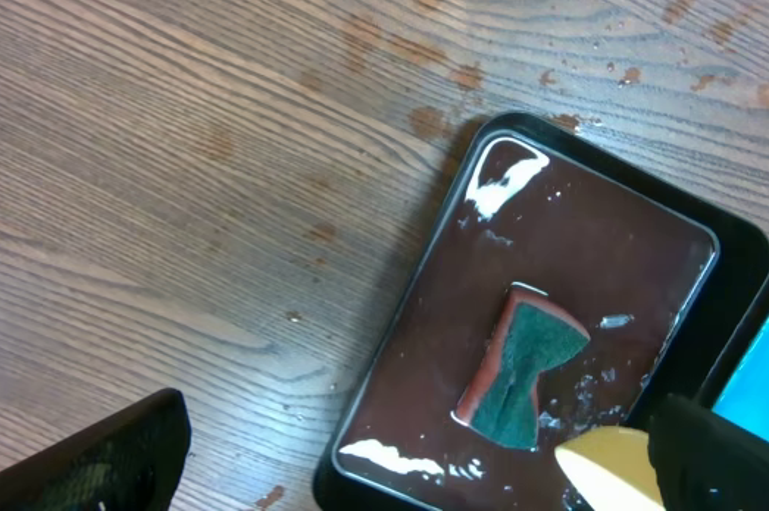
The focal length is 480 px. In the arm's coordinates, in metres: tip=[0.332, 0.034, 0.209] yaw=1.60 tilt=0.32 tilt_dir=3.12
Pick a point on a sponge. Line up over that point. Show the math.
Sponge: pixel (538, 339)
Where the gripper would land: (414, 253)
Error right in the picture ≈ 0.076 m
Error up in the picture ≈ -0.048 m
Picture right, in the arm's axes = (cos(yaw), sin(yaw)) = (cos(1.60), sin(1.60)) = (-0.029, 1.000)
Picture up, in the arm's axes = (-sin(yaw), cos(yaw)) = (-1.000, -0.029)
Move = error right * picture right + error up * picture up = 0.076 * (-0.029, 1.000) + (-0.048) * (-1.000, -0.029) = (0.046, 0.077) m
Goal = tip + move = (0.332, 0.034) + (0.046, 0.077) = (0.378, 0.111) m
Distance to move = sqrt(0.046^2 + 0.077^2) = 0.090 m
Lined up already (within 0.02 m)? 0.090 >= 0.02, so no
